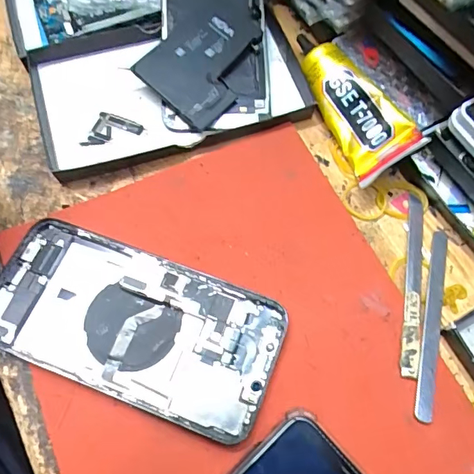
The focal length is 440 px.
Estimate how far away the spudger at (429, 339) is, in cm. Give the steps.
Endpoints: (442, 230), (422, 422)
Physical size ~ 10.9 cm
Size in pixels = sqrt((442 - 422)**2 + (422 - 230)**2) = 193 px
Depth = focal length * physical size / size in pixels = 440 * 10.9 / 193 = 24.8 cm
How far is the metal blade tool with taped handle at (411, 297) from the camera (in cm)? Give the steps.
Endpoints: (418, 198), (408, 377)
Physical size ~ 10.6 cm
Size in pixels = sqrt((418 - 408)**2 + (377 - 198)**2) = 179 px
Depth = focal length * physical size / size in pixels = 440 * 10.6 / 179 = 26.1 cm
